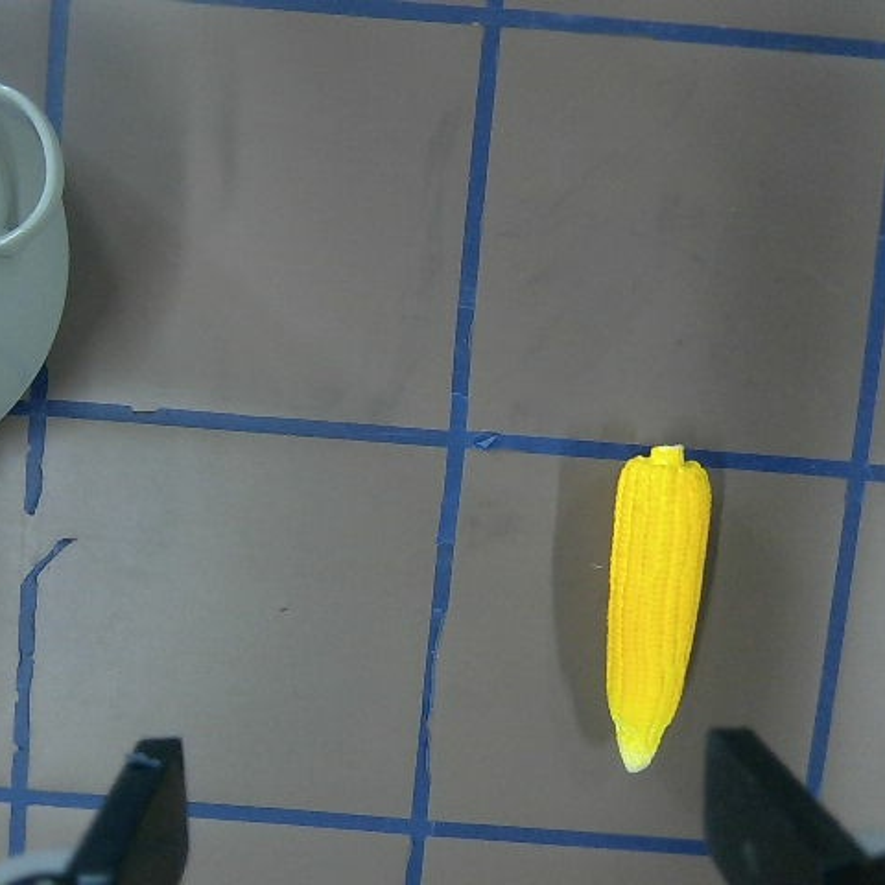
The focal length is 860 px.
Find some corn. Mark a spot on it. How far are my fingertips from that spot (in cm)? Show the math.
Where the fingertips would meet: pixel (439, 753), depth ≈ 16.0 cm
Corn: pixel (664, 496), depth ≈ 45.2 cm
Ahead = object depth − fingertip depth = 45.2 − 16.0 = 29.2 cm
Right of the fingertips ≈ 14.1 cm
Down from the fingertips ≈ -3.1 cm
Total distance = √(ahead² + right² + down²) = √(29.2² + 14.1² + (-3.1)²) = 32.6 cm
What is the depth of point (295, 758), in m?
0.511
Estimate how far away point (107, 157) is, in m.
0.481
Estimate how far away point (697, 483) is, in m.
0.455
